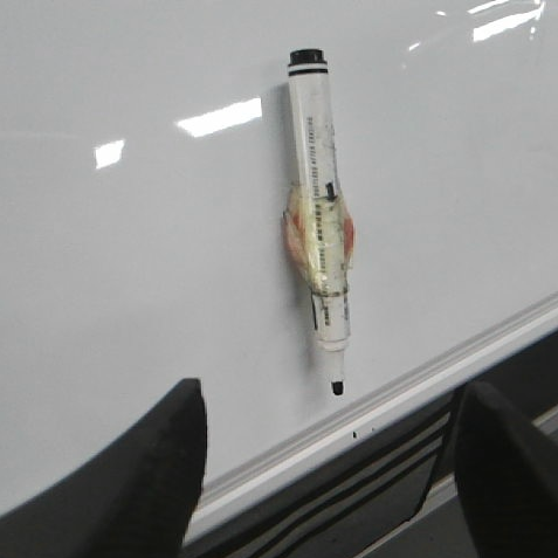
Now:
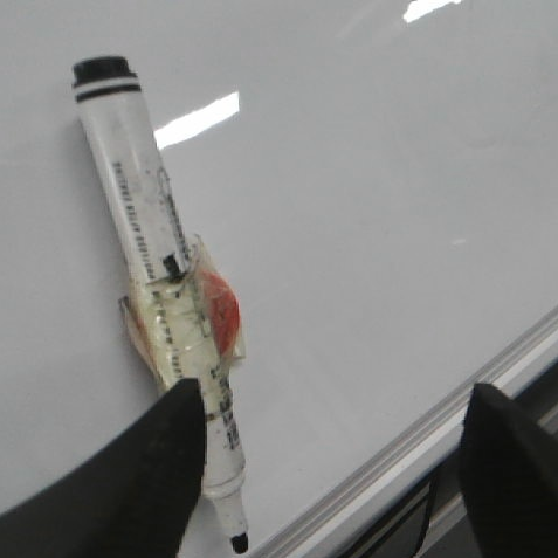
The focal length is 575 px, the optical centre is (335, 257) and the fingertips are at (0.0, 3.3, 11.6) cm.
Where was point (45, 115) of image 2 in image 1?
[259, 80]
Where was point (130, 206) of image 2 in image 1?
[312, 147]
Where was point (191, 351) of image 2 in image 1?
[332, 248]
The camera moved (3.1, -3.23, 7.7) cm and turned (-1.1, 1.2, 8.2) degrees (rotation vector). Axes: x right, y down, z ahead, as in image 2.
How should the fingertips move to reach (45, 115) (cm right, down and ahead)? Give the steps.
In image 1: (259, 80)
Lens distortion: small
With the camera's turn undone = (259, 80) rotated by (1.1, -1.2, -8.2) degrees = (221, 81)
Parallax in x = 221 - 45 = 176 px
Pixels from centre = 221 - 335 = -114 px
Depth = (focal length * move right - pixels from centre * move ahead) / parallax = (575 * 3.1 - (-114) * 7.7) / 176 = (1782.5 - (-877.8)) / 176 = 2660.3 / 176 = 15.1 cm
Right of the camera = (x - centre x) * depth / focal length = (45 - 335) * 15.1 / 575 = -7.6 cm
Down from the camera = (y - centre y) * depth / focal length = (115 - 257) * 15.1 / 575 = -3.7 cm
Offset = (right, down, depth) - fingertips = (-7.6, -3.7, 15.1) - (0.0, 3.3, 11.6) = (-7.6, -7.0, 3.5) cm
Between the fingers? no
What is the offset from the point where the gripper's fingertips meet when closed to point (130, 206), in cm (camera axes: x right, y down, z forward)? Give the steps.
In image 1: (312, 147)
Lens distortion: small
With the camera's turn undone = (312, 147) rotated by (1.1, -1.2, -8.2) degrees = (284, 141)
Parallax in x = 284 - 130 = 154 px
Pixels from centre = 284 - 335 = -51 px
Depth = (focal length * move right - pixels from centre * move ahead) / parallax = (575 * 3.1 - (-51) * 7.7) / 154 = (1782.5 - (-392.7)) / 154 = 2175.2 / 154 = 14.1 cm
Right of the camera = (x - centre x) * depth / focal length = (130 - 335) * 14.1 / 575 = -5.0 cm
Down from the camera = (y - centre y) * depth / focal length = (206 - 257) * 14.1 / 575 = -1.3 cm
Offset = (right, down, depth) - fingertips = (-5.0, -1.3, 14.1) - (0.0, 3.3, 11.6) = (-5.0, -4.6, 2.5) cm
Between the fingers? no
